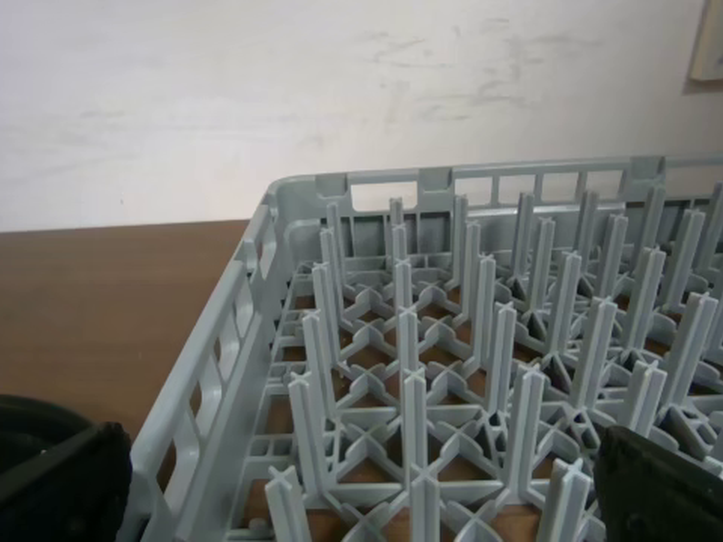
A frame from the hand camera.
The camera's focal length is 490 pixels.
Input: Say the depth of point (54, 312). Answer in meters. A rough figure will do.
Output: About 0.48 m.
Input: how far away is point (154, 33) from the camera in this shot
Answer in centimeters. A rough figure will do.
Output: 53 cm from the camera.
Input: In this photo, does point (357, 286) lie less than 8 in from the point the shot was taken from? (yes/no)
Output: No.
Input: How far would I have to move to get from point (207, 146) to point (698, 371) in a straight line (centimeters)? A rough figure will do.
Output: They're about 54 cm apart.
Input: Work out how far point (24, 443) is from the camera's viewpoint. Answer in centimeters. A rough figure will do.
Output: 32 cm, roughly.
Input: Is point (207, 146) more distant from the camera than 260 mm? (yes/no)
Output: Yes.
